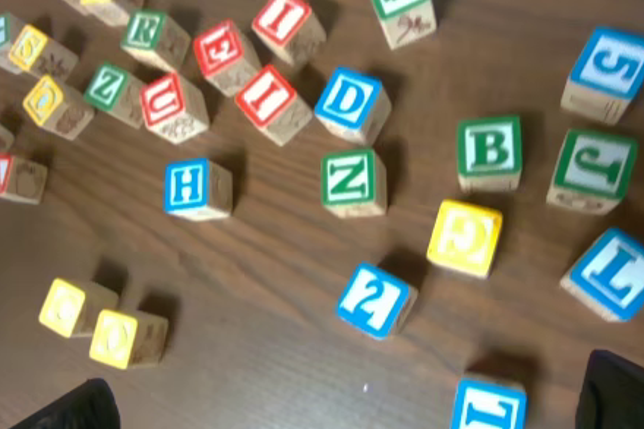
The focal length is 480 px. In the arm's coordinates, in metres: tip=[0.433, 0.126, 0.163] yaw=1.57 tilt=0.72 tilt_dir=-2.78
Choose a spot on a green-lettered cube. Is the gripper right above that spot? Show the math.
Green-lettered cube: pixel (596, 154)
Where the gripper would land: (429, 369)
Offset right in the picture ≈ 0.085 m
Offset up in the picture ≈ 0.097 m
Picture right, in the arm's axes = (cos(yaw), sin(yaw)) = (cos(1.57), sin(1.57)) = (0.001, 1.000)
Picture up, in the arm's axes = (-sin(yaw), cos(yaw)) = (-1.000, 0.001)
Move = offset right · picture right + offset up · picture up = 0.085 · (0.001, 1.000) + 0.097 · (-1.000, 0.001) = (-0.097, 0.085) m
Target = tip + move = (0.433, 0.126) + (-0.097, 0.085) = (0.336, 0.211) m
Distance to move = √((-0.097)² + 0.085²) = 0.129 m
Lined up (within 0.02 m)? 0.129 ≥ 0.02, so no
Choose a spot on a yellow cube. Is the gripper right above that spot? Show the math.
Yellow cube: pixel (466, 232)
Where the gripper would land: (429, 369)
Offset right in the picture ≈ 0.024 m
Offset up in the picture ≈ 0.065 m
Picture right, in the arm's axes = (cos(yaw), sin(yaw)) = (cos(1.57), sin(1.57)) = (0.001, 1.000)
Picture up, in the arm's axes = (-sin(yaw), cos(yaw)) = (-1.000, 0.001)
Move = offset right · picture right + offset up · picture up = 0.024 · (0.001, 1.000) + 0.065 · (-1.000, 0.001) = (-0.065, 0.024) m
Target = tip + move = (0.433, 0.126) + (-0.065, 0.024) = (0.368, 0.150) m
Distance to move = √((-0.065)² + 0.024²) = 0.069 m
Lined up (within 0.02 m)? 0.069 ≥ 0.02, so no
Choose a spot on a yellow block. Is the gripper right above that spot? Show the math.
Yellow block: pixel (43, 100)
Where the gripper would land: (429, 369)
Offset right in the picture ≈ -0.261 m
Offset up in the picture ≈ 0.182 m
Picture right, in the arm's axes = (cos(yaw), sin(yaw)) = (cos(1.57), sin(1.57)) = (0.001, 1.000)
Picture up, in the arm's axes = (-sin(yaw), cos(yaw)) = (-1.000, 0.001)
Move = offset right · picture right + offset up · picture up = -0.261 · (0.001, 1.000) + 0.182 · (-1.000, 0.001) = (-0.182, -0.261) m
Target = tip + move = (0.433, 0.126) + (-0.182, -0.261) = (0.251, -0.135) m
Distance to move = √((-0.182)² + (-0.261)²) = 0.318 m
Lined up (within 0.02 m)? 0.318 ≥ 0.02, so no
